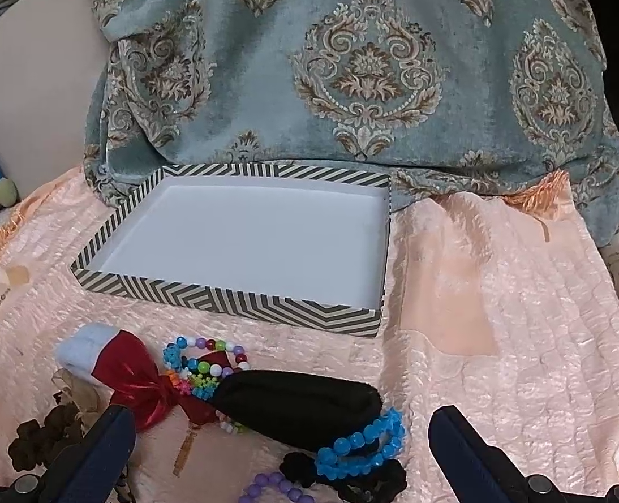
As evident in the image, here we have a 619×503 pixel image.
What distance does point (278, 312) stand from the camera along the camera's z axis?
0.950ft

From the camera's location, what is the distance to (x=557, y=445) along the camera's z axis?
0.632 feet

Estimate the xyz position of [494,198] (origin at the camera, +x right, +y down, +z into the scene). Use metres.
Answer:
(0.254, -0.081, 0.431)

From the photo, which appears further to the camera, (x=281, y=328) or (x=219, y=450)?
(x=281, y=328)

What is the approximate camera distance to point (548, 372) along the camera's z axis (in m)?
0.246

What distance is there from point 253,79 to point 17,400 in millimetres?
502

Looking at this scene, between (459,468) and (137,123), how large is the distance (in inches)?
23.40

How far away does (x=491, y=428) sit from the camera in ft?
0.697

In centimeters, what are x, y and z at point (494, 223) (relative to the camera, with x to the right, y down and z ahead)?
(22.2, -4.1, 37.9)

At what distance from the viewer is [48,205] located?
49.7 cm

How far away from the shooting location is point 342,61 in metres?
0.447

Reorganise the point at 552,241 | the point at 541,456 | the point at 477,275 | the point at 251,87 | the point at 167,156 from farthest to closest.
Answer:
the point at 167,156, the point at 251,87, the point at 552,241, the point at 477,275, the point at 541,456

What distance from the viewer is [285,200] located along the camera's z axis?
0.453m

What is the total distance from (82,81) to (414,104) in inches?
23.01

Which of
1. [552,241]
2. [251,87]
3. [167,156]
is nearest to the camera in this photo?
[552,241]

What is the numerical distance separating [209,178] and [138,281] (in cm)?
22.7

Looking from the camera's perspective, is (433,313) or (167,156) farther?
(167,156)

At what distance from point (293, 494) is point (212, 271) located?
239mm

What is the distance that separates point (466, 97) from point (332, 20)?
0.215 m

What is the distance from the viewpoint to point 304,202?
1.465 feet

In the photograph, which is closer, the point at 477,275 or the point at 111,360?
the point at 111,360

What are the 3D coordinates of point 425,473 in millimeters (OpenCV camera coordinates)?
(81, 142, 188)

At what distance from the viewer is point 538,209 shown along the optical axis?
1.407 ft
